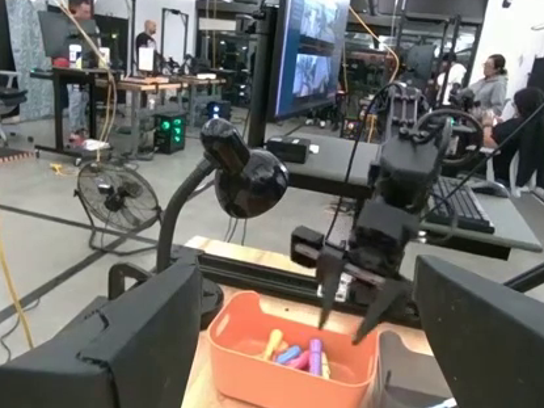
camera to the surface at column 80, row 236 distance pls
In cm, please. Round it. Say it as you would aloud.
three hundred two centimetres
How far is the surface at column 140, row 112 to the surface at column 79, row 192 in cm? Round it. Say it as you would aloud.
two hundred fifty-seven centimetres
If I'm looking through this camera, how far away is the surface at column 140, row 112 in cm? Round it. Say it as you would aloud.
five hundred twenty-one centimetres
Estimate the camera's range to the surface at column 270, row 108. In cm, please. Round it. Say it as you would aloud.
one hundred fourteen centimetres
